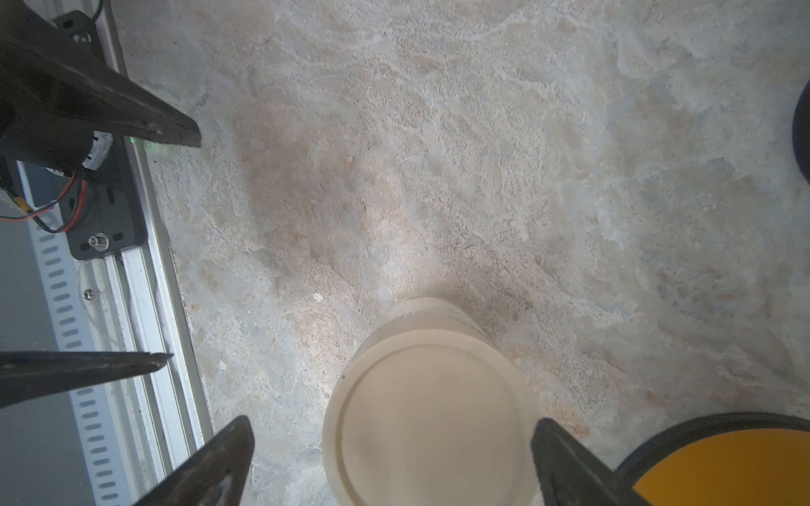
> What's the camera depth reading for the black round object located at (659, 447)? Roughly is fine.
About 22 centimetres
